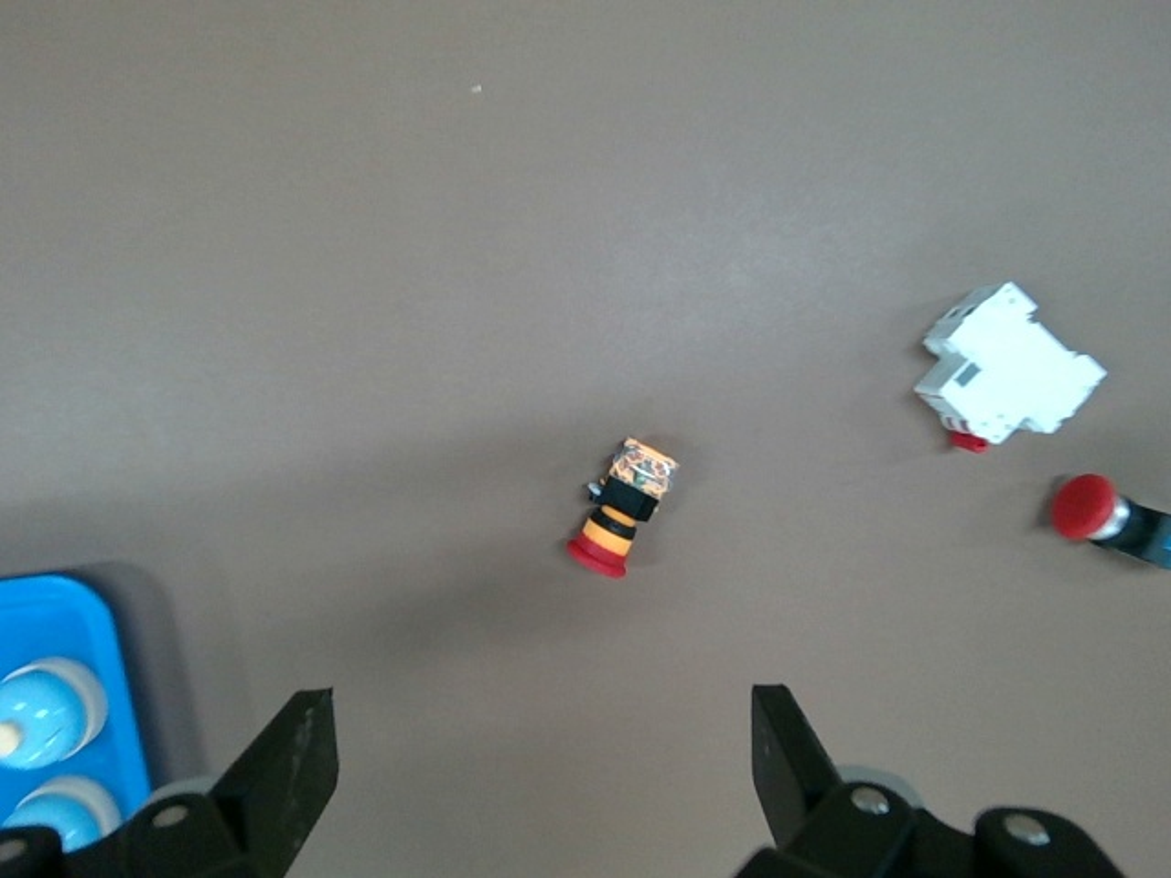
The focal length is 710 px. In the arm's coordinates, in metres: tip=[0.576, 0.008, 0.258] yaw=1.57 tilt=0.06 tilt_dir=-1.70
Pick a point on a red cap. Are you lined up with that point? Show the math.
Red cap: pixel (1084, 503)
Spot straight below the gripper: (592, 501)
Offset right in the picture ≈ 0.271 m
Offset up in the picture ≈ -0.004 m
Picture right, in the arm's axes = (cos(yaw), sin(yaw)) = (cos(1.57), sin(1.57)) = (0.001, 1.000)
Picture up, in the arm's axes = (-sin(yaw), cos(yaw)) = (-1.000, 0.001)
Move = offset right × picture right + offset up × picture up = 0.271 × (0.001, 1.000) + (-0.004) × (-1.000, 0.001) = (0.004, 0.271) m
Target = tip + move = (0.576, 0.008) + (0.004, 0.271) = (0.580, 0.279) m
Length of the move = √(0.004² + 0.271²) = 0.271 m
Lined up (within 0.02 m)? 0.271 ≥ 0.02, so no
